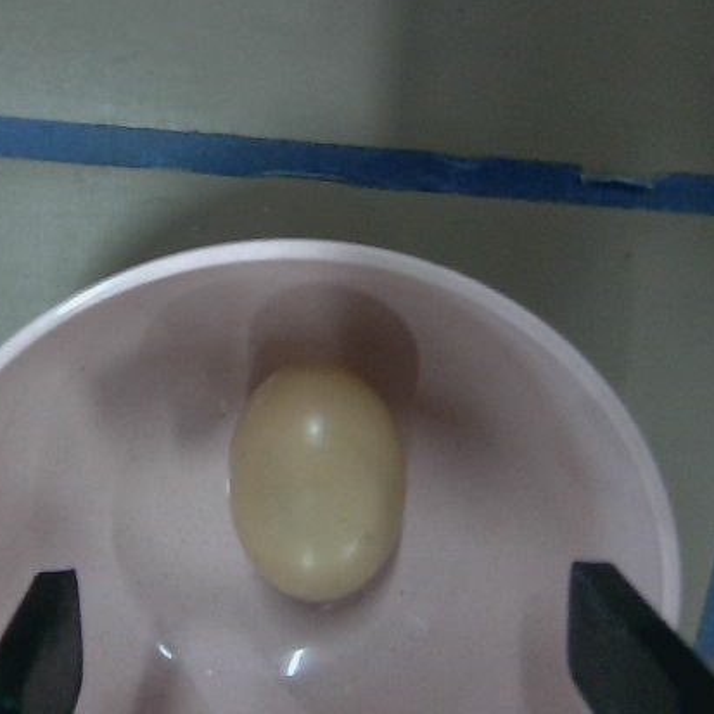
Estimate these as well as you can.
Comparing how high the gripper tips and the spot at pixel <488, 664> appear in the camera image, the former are higher.
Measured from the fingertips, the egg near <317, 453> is 3.1 cm away.
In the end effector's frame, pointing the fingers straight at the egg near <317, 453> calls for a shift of 0.2 cm right and 2.1 cm up.
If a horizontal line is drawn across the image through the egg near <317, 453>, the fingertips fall below it.
